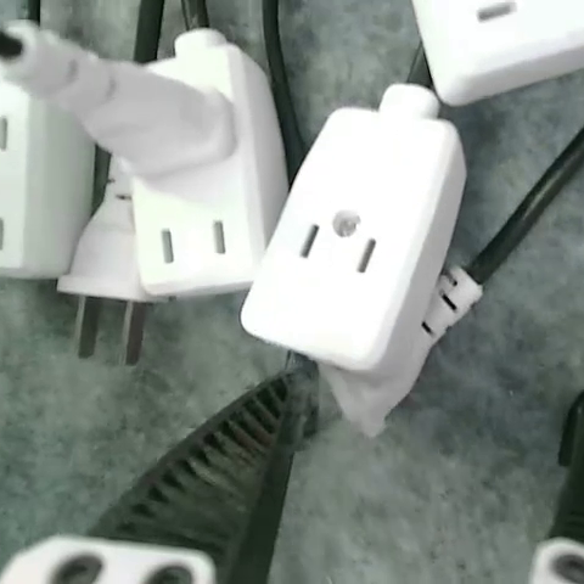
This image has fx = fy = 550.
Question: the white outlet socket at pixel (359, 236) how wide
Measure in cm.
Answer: 3

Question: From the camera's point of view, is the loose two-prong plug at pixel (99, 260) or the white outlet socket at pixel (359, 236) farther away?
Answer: loose two-prong plug

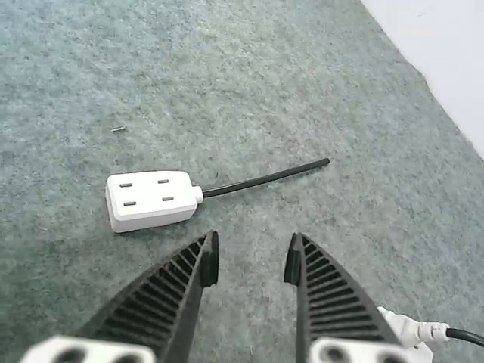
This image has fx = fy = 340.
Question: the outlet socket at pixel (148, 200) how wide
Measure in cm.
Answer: 3

